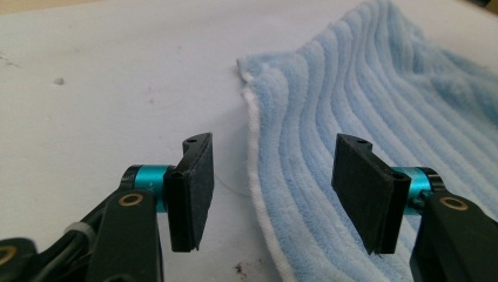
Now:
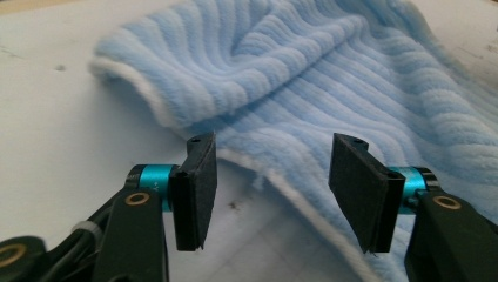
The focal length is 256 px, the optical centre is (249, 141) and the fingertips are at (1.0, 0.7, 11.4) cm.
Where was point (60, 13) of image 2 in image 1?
[66, 18]
